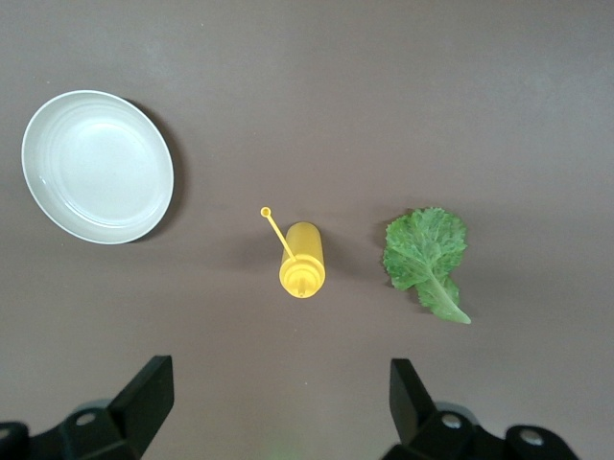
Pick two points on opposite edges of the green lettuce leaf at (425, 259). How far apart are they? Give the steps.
Physical span ≈ 13.7 cm
Opposite edges: (423, 210), (428, 307)
Apparent span = √((428 - 423)² + (307 - 210)²) = 97 px
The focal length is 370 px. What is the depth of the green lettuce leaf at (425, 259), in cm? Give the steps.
Distance from the camera = focal length × physical span / apparent span = 370 × 13.7 / 97 = 52.3 cm
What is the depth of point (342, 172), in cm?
49.4
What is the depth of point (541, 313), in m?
0.542
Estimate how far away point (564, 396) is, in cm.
57.9
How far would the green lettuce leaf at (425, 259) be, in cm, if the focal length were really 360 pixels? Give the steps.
Distance from the camera = focal length × physical span / apparent span = 360 × 13.7 / 97 = 50.8 cm
